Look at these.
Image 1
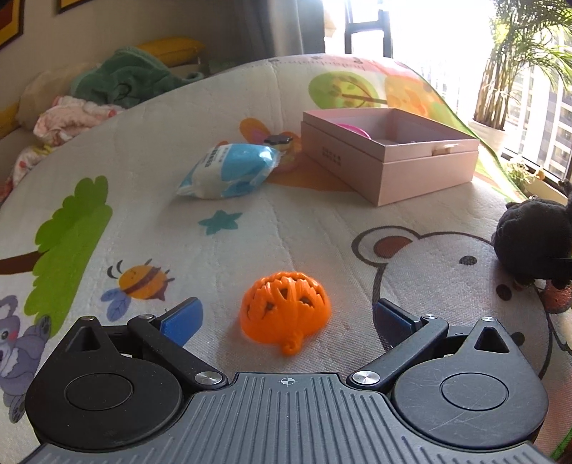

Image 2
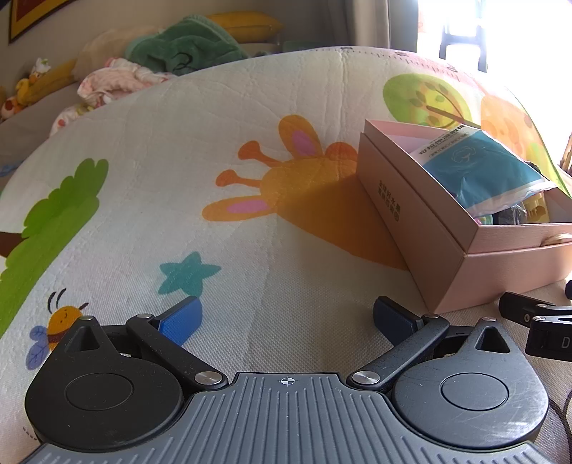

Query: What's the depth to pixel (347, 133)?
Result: roughly 31.6 cm
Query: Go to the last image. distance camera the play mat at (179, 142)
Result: roughly 30.2 cm
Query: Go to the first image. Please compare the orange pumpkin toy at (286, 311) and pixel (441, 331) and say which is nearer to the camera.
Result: pixel (441, 331)
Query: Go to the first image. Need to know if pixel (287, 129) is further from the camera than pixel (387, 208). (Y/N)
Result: Y
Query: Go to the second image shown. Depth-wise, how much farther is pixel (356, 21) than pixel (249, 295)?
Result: roughly 34.7 cm
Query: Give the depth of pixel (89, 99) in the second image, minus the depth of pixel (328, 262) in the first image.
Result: 31.2 cm
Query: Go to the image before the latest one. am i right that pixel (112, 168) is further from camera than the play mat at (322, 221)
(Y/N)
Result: Y
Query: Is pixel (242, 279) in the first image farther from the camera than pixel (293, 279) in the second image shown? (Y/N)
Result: Y
